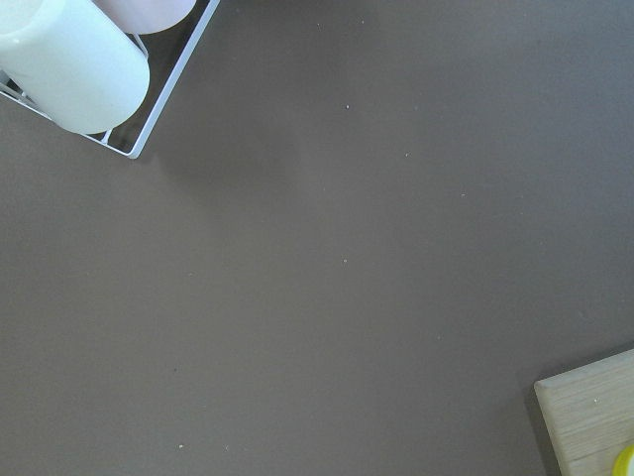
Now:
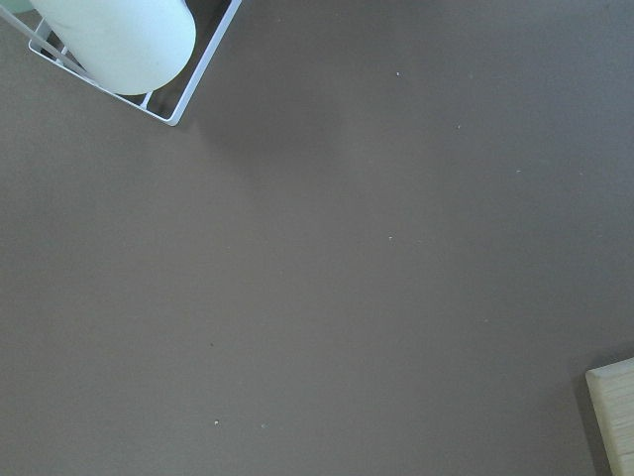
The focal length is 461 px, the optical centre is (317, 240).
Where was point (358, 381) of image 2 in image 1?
[318, 400]
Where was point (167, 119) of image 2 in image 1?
[128, 153]
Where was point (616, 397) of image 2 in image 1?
[562, 406]
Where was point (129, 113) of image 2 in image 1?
[91, 148]
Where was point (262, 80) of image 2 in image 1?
[219, 114]
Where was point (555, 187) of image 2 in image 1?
[498, 209]
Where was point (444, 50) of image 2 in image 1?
[390, 83]
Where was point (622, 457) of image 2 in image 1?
[570, 463]
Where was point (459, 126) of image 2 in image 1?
[406, 154]
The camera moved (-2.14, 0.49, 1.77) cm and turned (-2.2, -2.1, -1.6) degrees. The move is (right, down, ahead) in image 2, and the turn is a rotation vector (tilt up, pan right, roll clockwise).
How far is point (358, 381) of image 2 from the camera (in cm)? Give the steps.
Match in image 1: (318, 400)
Lens distortion: small
Without the rotation = (318, 400) rotated by (2.2, 2.1, 1.6) degrees = (331, 381)
Disparity in x = 331 − 358 = -27 px
Pixels from centre = 331 − 317 = 14 px
Depth = (focal length × move right − pixels from centre × move ahead) ÷ disparity = (461 × (-2.14) − 14 × 1.77) ÷ (-27) = (-986.54 − 24.78) ÷ (-27) = -1011.32 ÷ (-27) = 37.5 cm
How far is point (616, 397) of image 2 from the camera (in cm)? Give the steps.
Match in image 1: (562, 406)
Lens distortion: small
Without the rotation = (562, 406) rotated by (2.2, 2.1, 1.6) degrees = (576, 396)
Disparity in x = 576 − 616 = -40 px
Pixels from centre = 576 − 317 = 259 px
Depth = (focal length × move right − pixels from centre × move ahead) ÷ disparity = (461 × (-2.14) − 259 × 1.77) ÷ (-40) = (-986.54 − 458.43) ÷ (-40) = -1444.97 ÷ (-40) = 36.1 cm
